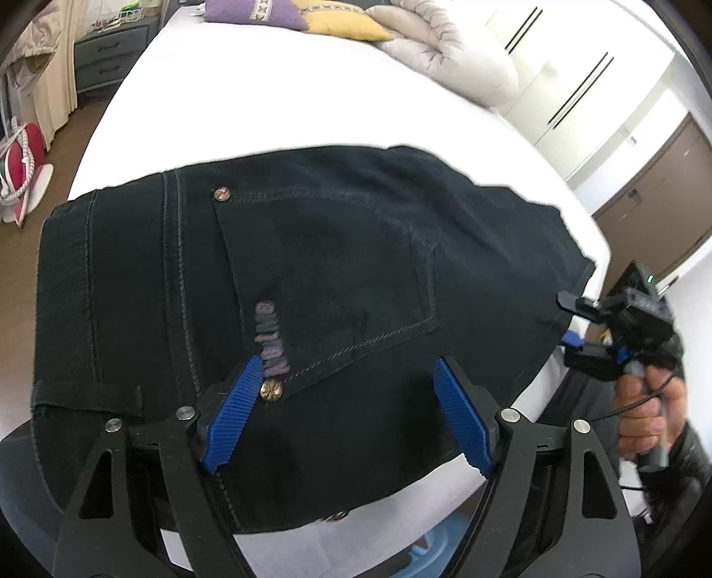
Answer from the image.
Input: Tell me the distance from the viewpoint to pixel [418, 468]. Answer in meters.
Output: 0.12m
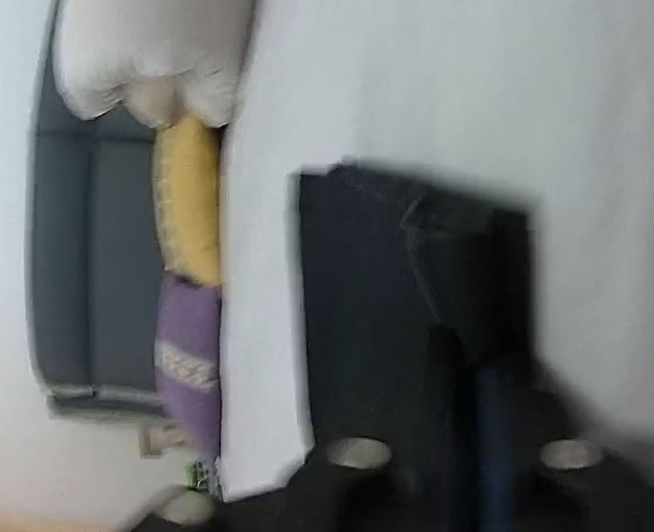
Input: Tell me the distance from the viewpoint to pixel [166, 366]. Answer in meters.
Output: 1.48m
